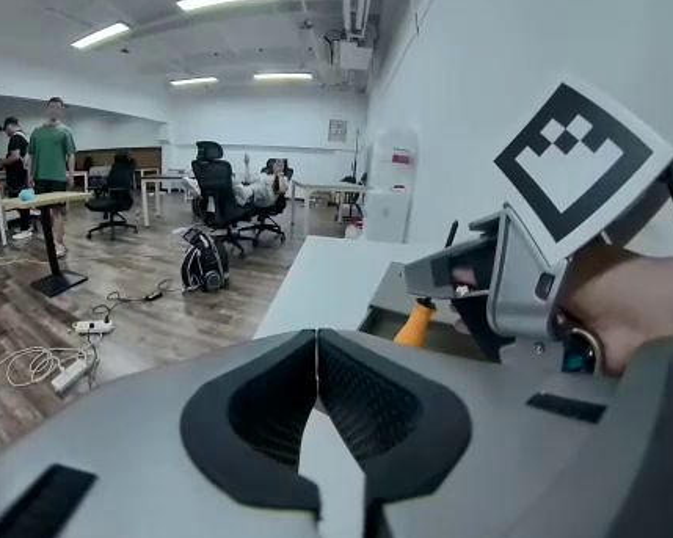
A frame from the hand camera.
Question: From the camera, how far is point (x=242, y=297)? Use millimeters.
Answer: around 1756 millimeters

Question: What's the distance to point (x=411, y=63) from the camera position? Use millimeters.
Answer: around 1454 millimeters

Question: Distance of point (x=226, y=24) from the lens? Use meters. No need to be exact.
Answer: around 2.33 meters

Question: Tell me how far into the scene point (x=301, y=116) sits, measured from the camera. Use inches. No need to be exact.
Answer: around 174 inches

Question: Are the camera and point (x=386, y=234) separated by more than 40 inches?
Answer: yes

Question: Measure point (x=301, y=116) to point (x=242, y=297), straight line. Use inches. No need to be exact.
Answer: around 174 inches

